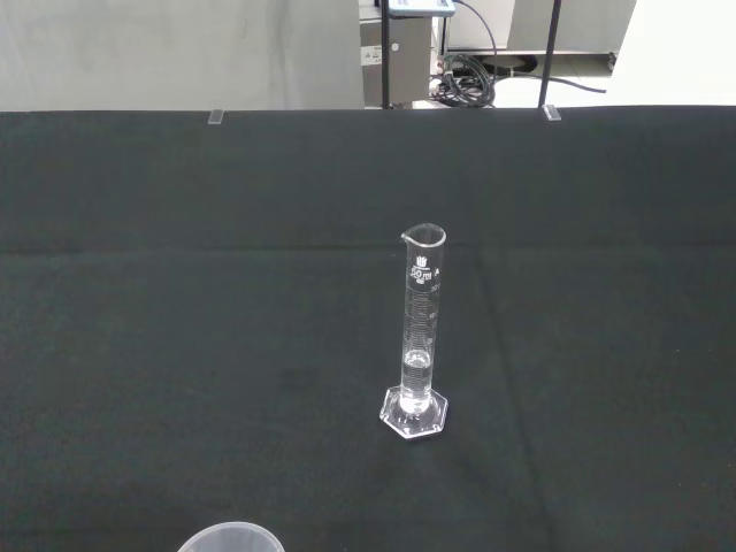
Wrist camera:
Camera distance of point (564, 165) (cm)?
94.9 cm

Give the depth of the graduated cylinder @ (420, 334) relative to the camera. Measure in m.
0.549 m

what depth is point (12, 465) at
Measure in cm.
58.1 cm

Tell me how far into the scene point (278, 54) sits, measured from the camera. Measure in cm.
205.7 cm

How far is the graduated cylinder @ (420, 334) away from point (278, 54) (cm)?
168.9 cm

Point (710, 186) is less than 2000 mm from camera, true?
yep

